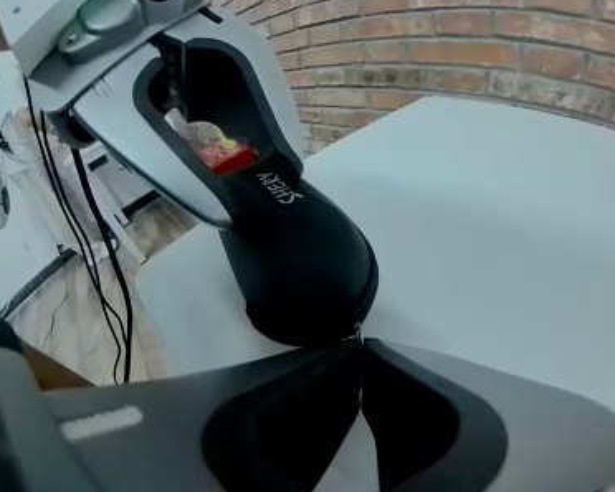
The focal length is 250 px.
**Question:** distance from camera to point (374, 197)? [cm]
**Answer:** The camera is 21.7 cm from point (374, 197).

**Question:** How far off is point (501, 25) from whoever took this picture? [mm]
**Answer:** Maybe 256 mm.

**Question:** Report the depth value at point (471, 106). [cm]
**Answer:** Depth: 35.7 cm.

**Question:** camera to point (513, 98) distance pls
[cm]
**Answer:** It's 32.3 cm away.

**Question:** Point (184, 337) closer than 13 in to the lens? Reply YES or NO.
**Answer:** YES

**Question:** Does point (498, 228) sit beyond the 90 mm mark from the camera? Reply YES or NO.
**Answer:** YES

